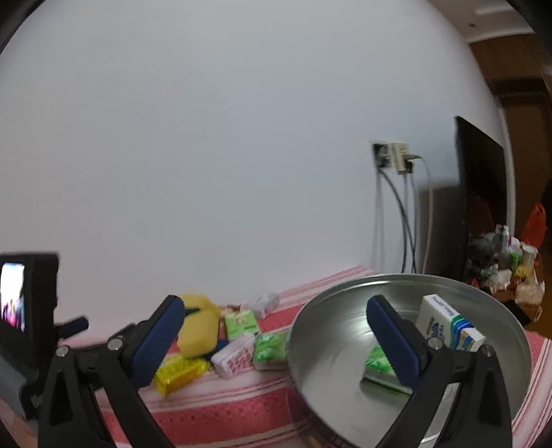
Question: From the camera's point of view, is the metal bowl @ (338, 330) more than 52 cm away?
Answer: no

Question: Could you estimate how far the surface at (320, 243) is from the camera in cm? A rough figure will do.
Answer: 46 cm

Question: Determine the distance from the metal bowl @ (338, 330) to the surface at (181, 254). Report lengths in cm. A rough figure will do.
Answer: 28 cm

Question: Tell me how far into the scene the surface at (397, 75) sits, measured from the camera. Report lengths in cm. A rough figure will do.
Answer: 53 cm

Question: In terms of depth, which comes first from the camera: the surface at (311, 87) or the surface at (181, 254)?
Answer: the surface at (181, 254)

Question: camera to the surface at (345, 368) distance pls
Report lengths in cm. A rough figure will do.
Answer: 19 cm

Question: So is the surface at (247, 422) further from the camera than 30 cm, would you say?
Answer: no

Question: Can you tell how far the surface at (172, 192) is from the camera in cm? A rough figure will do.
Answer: 35 cm

